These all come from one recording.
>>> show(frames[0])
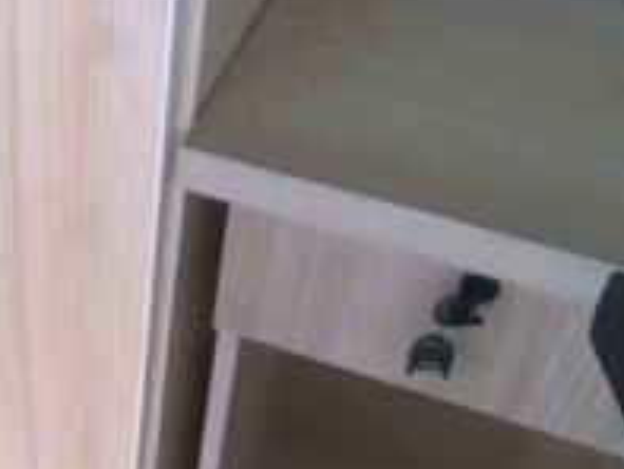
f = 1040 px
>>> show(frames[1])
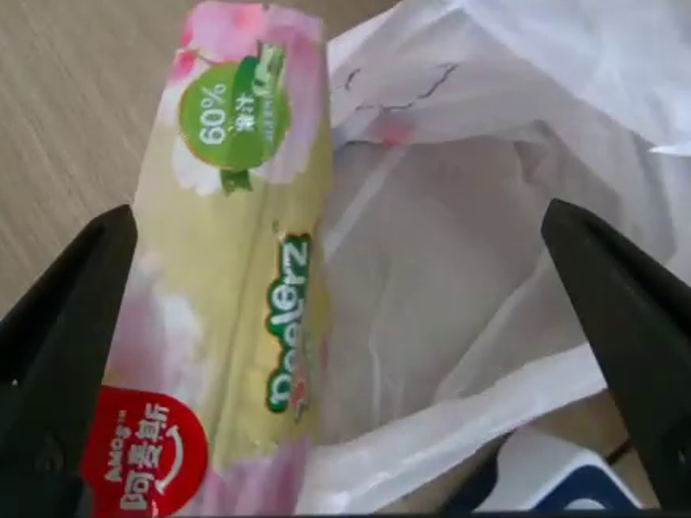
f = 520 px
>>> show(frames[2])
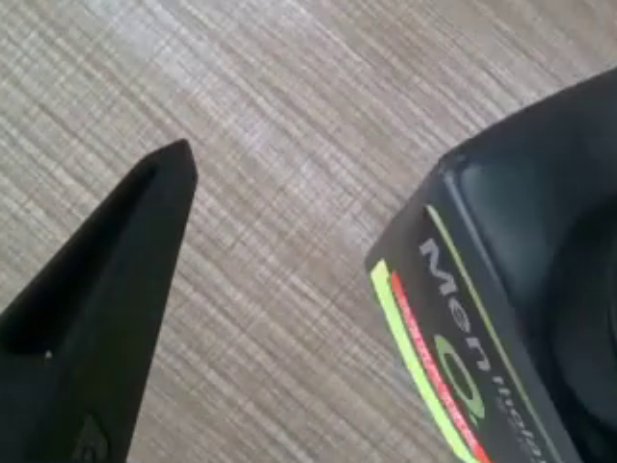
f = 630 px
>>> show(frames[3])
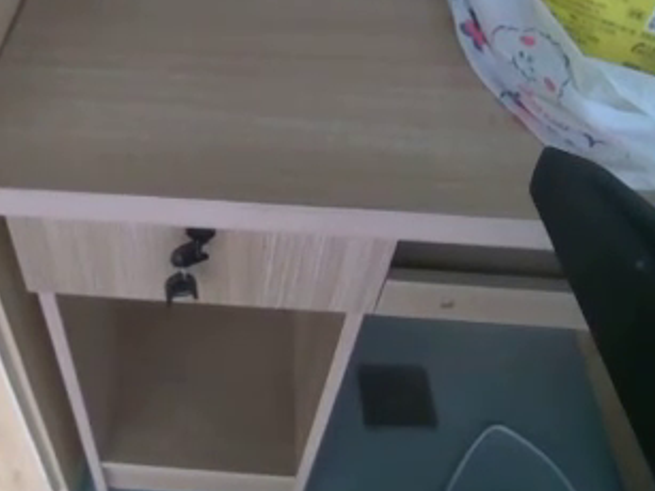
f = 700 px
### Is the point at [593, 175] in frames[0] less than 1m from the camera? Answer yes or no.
Yes

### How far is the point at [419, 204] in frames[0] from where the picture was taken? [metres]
Roughly 0.549m from the viewpoint.

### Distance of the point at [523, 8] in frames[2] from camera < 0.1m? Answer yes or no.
No

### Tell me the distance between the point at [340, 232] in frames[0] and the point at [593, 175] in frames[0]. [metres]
Close to 0.135m.

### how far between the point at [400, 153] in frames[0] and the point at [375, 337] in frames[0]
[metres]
About 0.108m apart.

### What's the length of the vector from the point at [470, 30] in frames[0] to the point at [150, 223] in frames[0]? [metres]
The distance is about 0.231m.

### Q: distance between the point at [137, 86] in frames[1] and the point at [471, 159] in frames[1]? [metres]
Somewhere around 0.203m.

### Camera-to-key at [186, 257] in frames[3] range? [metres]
The camera is 0.478m from the key at [186, 257] in frames[3].

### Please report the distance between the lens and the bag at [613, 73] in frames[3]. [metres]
0.457m from the camera.

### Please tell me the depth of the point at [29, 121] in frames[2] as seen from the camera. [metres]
Around 0.196m.

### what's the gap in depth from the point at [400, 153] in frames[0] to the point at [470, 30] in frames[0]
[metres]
I'd say 0.097m.

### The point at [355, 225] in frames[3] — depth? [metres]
Estimated at 0.468m.

